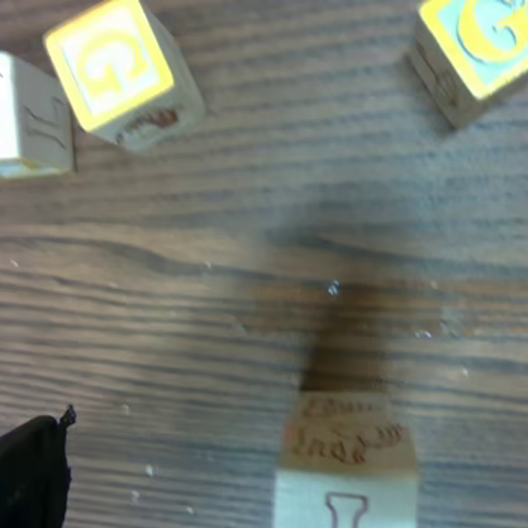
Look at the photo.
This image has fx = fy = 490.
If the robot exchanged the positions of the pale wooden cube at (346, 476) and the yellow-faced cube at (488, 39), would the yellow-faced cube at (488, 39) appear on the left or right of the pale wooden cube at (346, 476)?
left

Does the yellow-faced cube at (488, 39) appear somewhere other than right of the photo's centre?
no

